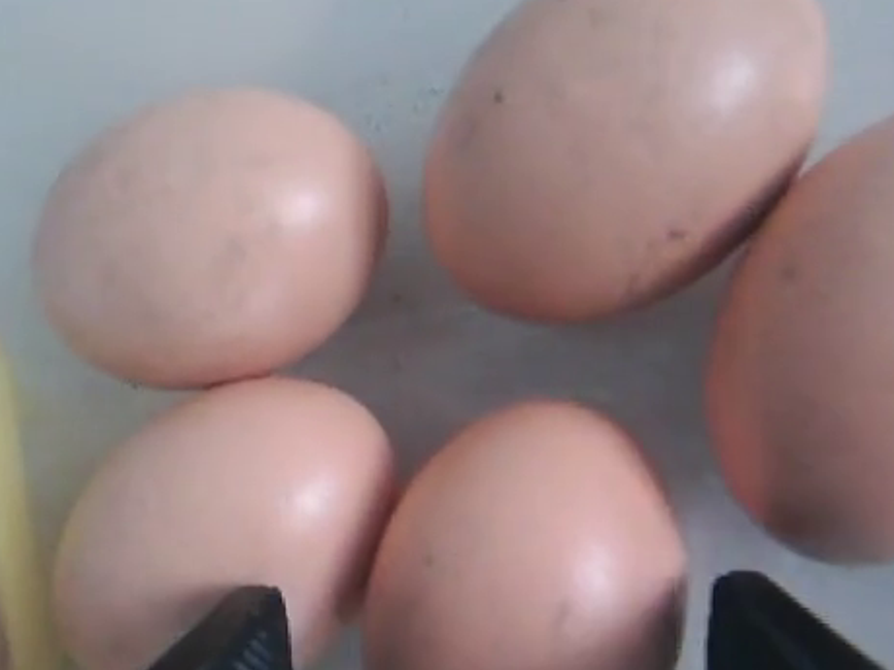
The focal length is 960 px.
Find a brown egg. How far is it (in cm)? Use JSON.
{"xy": [523, 610], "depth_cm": 11.1}
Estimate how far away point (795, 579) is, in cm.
14.7
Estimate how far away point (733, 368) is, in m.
0.12
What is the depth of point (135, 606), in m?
0.13
